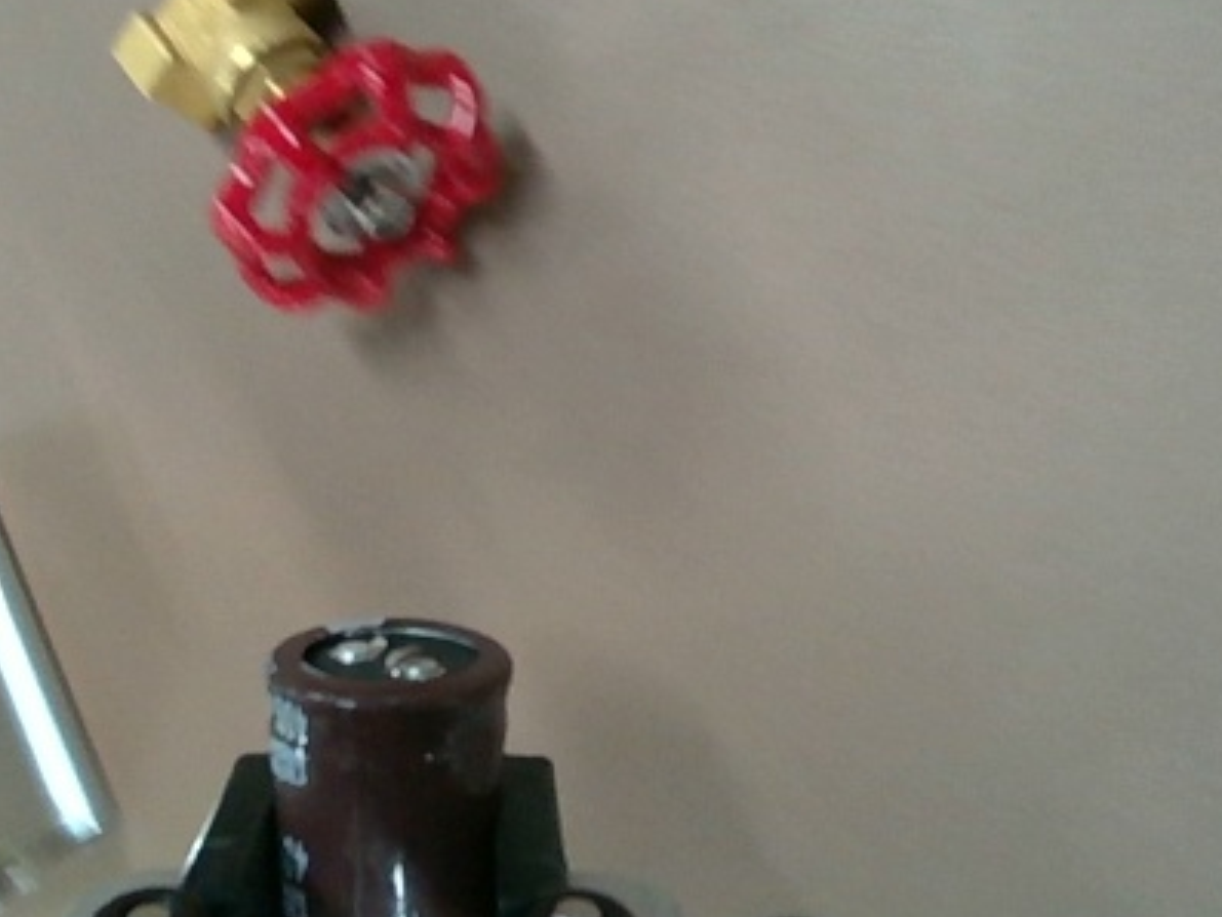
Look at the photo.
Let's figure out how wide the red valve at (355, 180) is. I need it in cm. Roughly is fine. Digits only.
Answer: 5
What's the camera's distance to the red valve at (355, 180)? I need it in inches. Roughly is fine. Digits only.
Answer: 7
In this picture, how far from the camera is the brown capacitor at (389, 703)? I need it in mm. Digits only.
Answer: 134
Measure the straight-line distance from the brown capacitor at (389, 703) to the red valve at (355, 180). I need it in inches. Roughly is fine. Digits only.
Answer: 4
